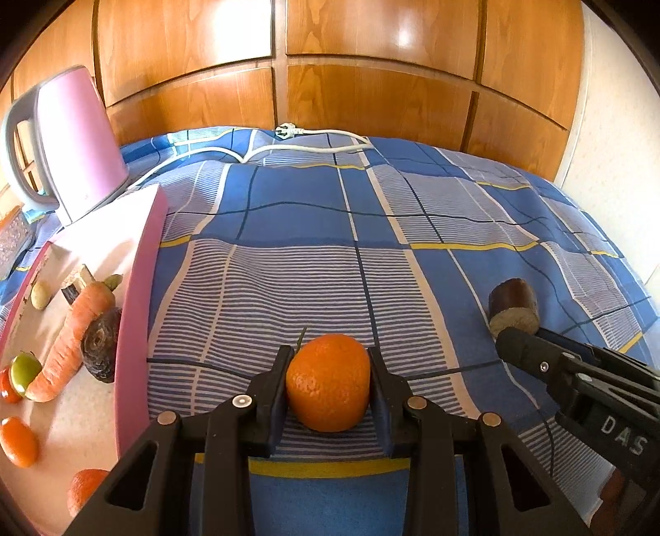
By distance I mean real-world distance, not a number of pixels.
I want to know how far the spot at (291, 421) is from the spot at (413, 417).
Around 5.7 cm
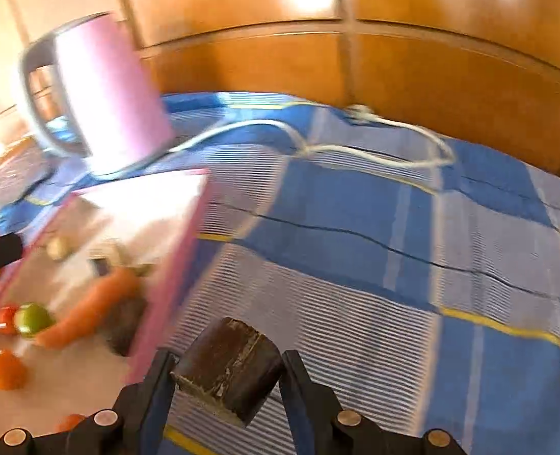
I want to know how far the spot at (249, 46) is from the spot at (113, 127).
Around 25.4 cm
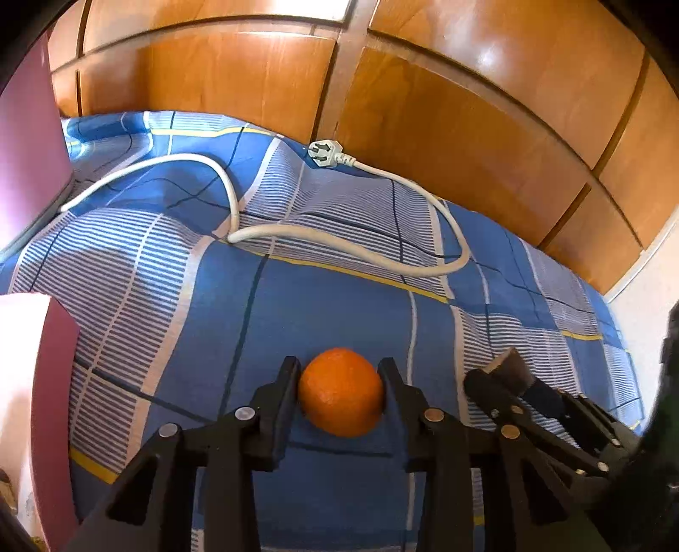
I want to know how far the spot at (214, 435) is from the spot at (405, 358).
Around 11.1 cm
